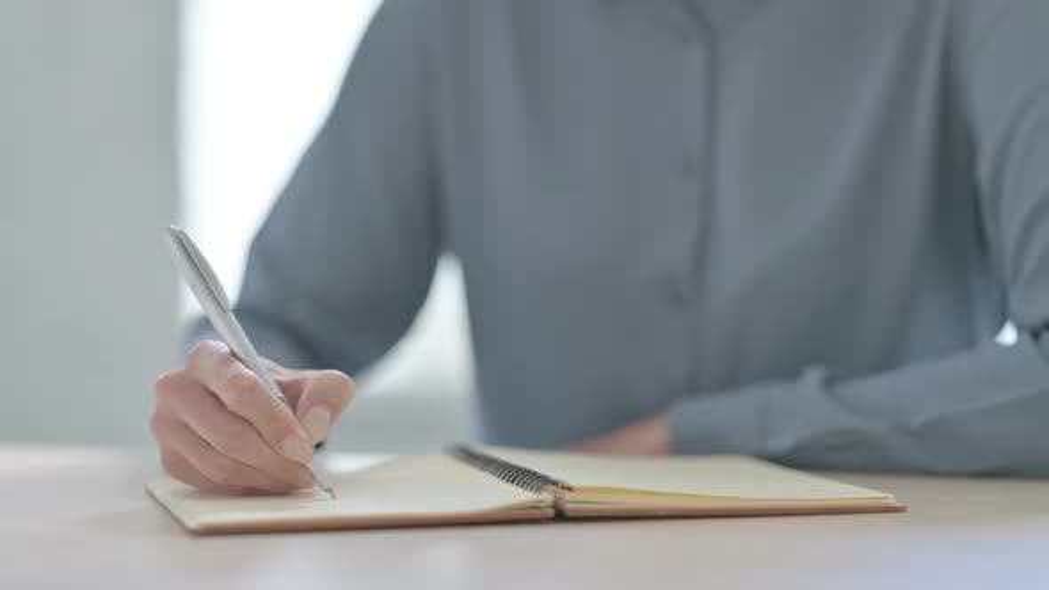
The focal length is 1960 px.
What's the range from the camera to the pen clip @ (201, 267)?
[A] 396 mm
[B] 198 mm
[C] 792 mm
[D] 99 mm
C
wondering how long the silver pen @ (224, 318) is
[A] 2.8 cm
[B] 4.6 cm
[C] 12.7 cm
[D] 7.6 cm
C
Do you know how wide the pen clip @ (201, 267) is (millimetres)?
5 mm
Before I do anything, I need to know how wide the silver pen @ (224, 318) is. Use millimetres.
8 mm
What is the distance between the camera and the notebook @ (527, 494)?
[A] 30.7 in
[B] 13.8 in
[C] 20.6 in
A
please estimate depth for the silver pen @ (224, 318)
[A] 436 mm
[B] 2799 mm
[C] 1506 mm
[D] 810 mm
D
